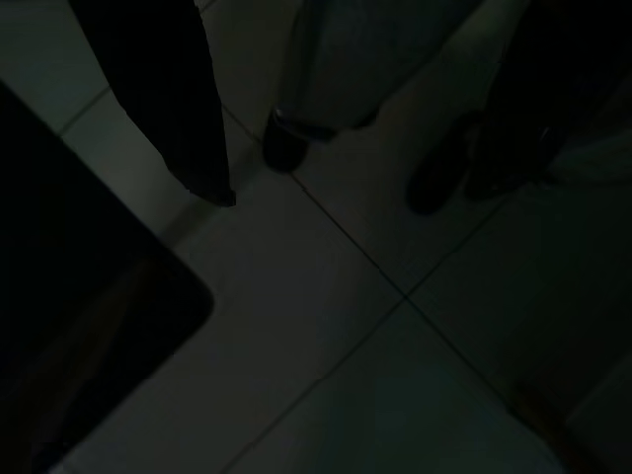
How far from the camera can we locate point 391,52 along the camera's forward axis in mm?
151

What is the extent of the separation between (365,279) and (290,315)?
0.13 meters

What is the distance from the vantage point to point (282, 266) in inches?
24.39

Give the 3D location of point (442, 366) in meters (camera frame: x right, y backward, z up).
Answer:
(0.200, -0.630, -0.212)

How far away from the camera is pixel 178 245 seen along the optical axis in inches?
24.23

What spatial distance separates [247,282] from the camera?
2.034ft

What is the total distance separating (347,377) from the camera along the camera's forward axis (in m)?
0.63

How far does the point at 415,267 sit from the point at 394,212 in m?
0.09

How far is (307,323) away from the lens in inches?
24.38

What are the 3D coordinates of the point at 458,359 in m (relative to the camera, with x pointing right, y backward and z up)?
(0.225, -0.631, -0.202)

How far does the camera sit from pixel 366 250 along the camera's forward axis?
0.62m

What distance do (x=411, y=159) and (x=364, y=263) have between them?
0.579 feet

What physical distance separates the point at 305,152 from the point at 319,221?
0.11m

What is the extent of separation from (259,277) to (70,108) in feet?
1.22

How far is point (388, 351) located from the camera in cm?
63.0

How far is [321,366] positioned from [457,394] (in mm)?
220

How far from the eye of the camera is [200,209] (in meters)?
0.62

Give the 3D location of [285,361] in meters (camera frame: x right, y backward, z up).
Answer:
(-0.047, -0.620, -0.201)
